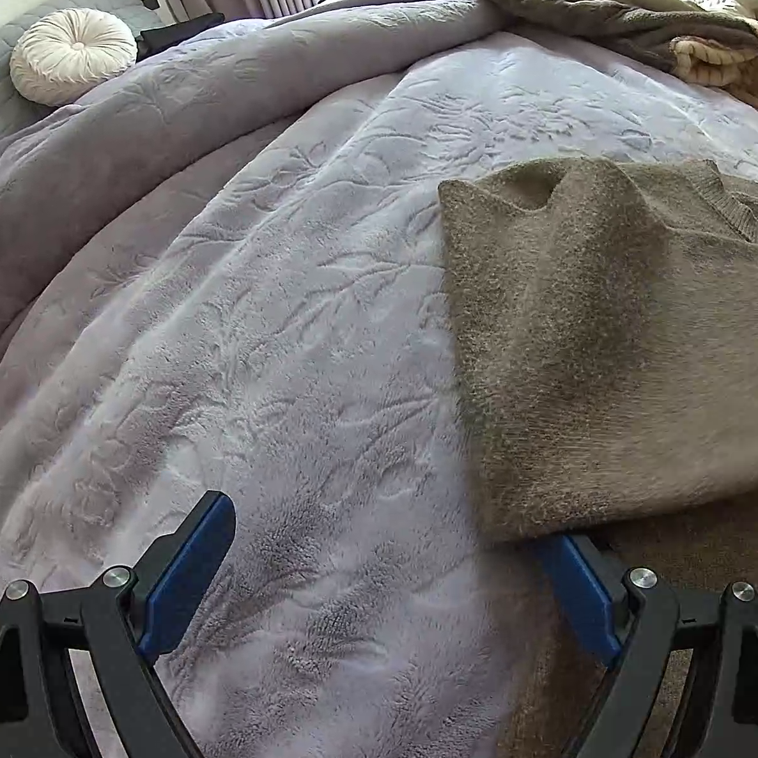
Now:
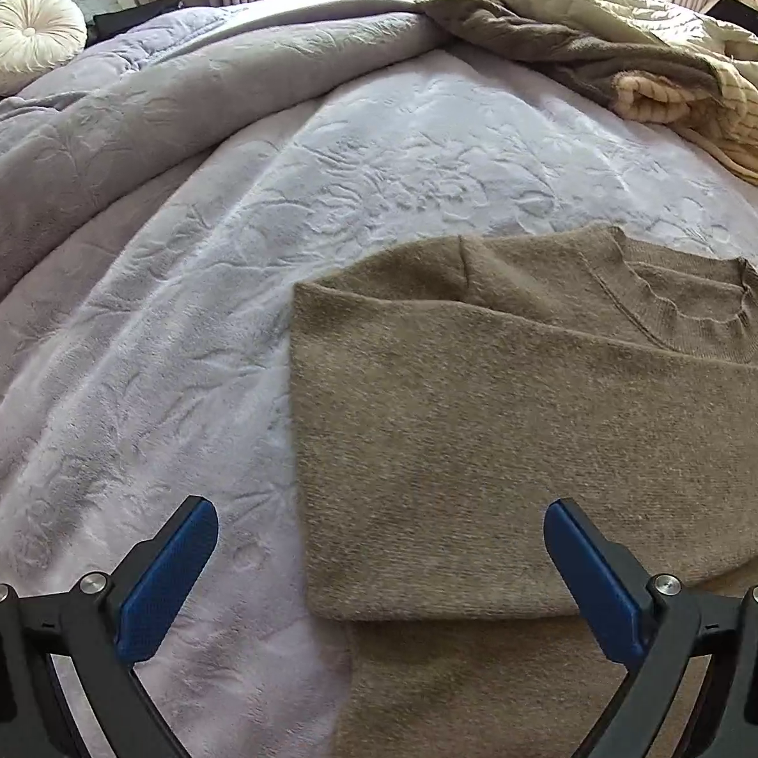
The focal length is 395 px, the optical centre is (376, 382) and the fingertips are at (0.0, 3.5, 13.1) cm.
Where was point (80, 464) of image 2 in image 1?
[170, 390]
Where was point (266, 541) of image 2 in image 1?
[427, 456]
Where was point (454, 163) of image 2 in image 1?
[552, 107]
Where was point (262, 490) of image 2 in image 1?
[417, 395]
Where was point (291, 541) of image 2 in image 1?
[456, 455]
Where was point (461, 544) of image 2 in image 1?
[642, 423]
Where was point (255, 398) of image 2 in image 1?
[397, 295]
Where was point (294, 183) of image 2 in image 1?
[402, 122]
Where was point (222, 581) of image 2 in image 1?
[362, 515]
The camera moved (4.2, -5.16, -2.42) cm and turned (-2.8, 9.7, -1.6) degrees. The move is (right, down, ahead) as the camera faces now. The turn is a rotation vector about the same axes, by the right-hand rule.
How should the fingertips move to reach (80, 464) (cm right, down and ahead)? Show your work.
Same point in image 1: (170, 390)
Lens distortion: too large to triangulate
Depth by eye ≈ 17.0 cm
Right of the camera ≈ -16.4 cm
Down from the camera ≈ 4.5 cm
From the fingertips = (right, down, depth) - fingertips = (-16.4, 4.5, 17.0) - (0.0, 3.5, 13.1) = (-16.4, 1.0, 3.9) cm
Is that point where the fingertips would close? no
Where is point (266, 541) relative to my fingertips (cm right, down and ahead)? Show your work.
Same point in image 1: (427, 456)
Lens distortion: too large to triangulate
Depth by eye ≈ 16.0 cm
Right of the camera ≈ -4.9 cm
Down from the camera ≈ 7.0 cm
From the fingertips = (right, down, depth) - fingertips = (-4.9, 7.0, 16.0) - (0.0, 3.5, 13.1) = (-4.9, 3.5, 2.9) cm
Is that point where the fingertips would close? no
